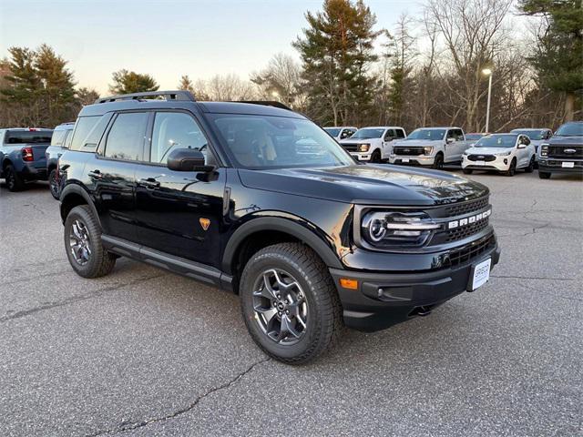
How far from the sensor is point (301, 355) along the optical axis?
2801 millimetres

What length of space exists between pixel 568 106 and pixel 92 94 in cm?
4794

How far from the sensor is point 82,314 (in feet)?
12.4

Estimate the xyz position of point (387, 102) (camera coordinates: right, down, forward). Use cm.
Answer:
(969, -1171, 4325)

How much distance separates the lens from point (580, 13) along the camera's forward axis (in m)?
26.8

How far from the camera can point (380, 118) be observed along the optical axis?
43125 millimetres

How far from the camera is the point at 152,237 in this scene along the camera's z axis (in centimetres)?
377

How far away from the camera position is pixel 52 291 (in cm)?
435

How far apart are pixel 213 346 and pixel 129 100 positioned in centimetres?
264

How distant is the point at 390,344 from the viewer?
321cm

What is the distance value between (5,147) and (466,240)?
1337 centimetres

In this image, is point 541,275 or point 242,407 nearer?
point 242,407

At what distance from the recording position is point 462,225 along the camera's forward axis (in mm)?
2814

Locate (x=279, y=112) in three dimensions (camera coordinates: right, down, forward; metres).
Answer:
(-0.12, -1.02, 4.12)

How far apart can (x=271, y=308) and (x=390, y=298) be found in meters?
0.92

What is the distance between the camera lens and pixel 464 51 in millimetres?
33656

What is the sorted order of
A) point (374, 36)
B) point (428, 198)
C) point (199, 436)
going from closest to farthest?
point (199, 436) < point (428, 198) < point (374, 36)

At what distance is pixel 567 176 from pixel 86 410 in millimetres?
18208

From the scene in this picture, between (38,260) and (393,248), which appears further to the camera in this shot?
(38,260)

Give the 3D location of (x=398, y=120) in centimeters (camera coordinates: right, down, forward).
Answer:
(1080, -988, 4328)

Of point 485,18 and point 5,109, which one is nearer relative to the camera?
point 485,18

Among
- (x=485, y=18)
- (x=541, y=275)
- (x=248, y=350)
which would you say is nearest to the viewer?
(x=248, y=350)

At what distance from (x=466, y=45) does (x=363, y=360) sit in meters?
36.1
